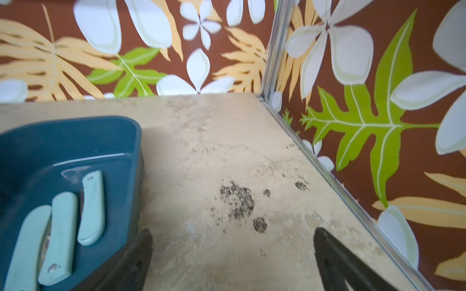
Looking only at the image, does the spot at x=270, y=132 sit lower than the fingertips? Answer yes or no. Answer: No
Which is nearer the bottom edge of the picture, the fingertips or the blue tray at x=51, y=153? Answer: The fingertips
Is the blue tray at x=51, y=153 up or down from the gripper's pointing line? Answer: Down
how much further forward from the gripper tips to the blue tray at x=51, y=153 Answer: Around 0.138 m
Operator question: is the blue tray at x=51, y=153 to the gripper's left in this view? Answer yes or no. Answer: Yes
